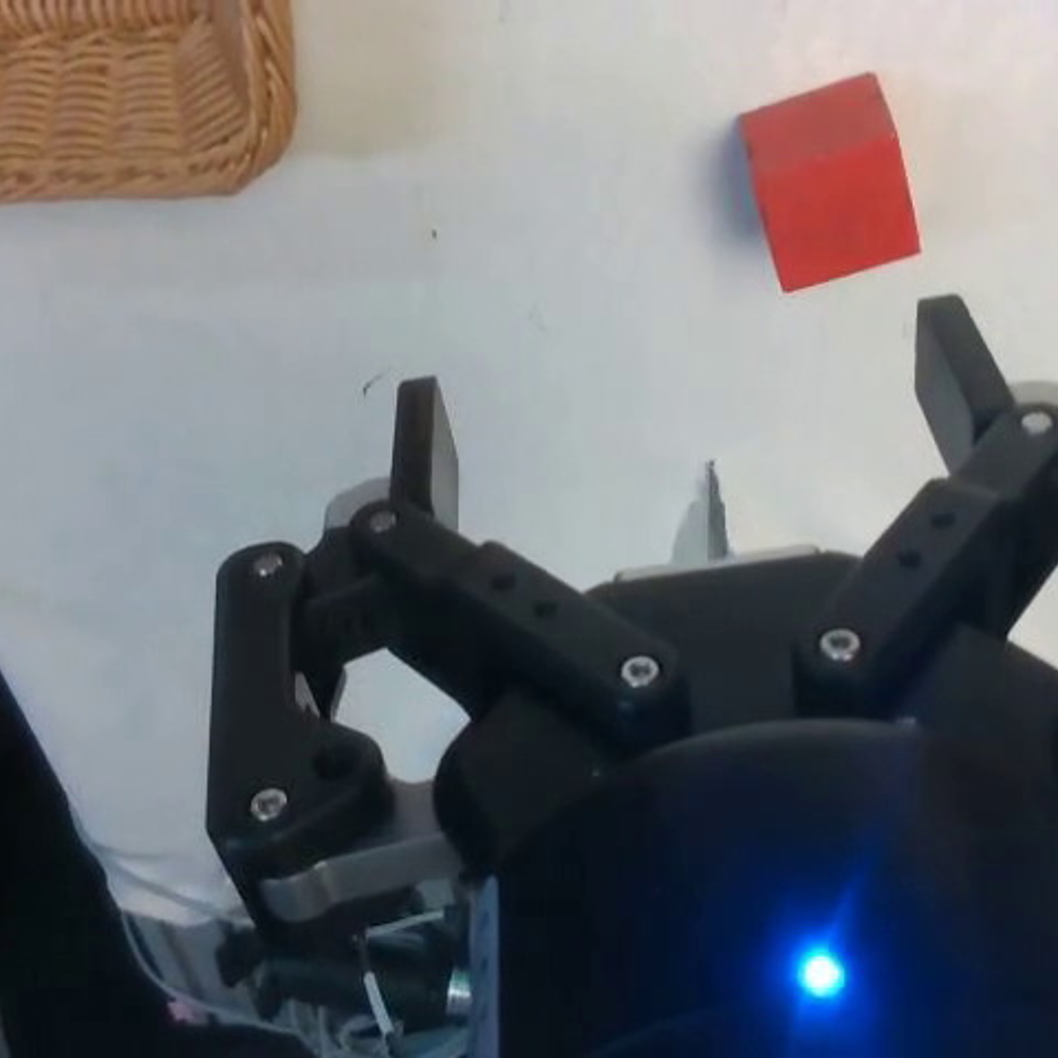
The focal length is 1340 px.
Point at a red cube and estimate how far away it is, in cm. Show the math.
Pixel: (823, 148)
Edge pixels: (804, 94), (857, 269)
Span in pixels = √((857 - 804)² + (269 - 94)²) = 183 px
Physical span ≈ 6.6 cm
Depth = focal length × physical span / span in pixels = 1340 × 6.6 / 183 = 48.3 cm
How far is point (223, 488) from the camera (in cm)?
63.2
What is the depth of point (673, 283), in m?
0.545
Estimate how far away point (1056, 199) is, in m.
0.514
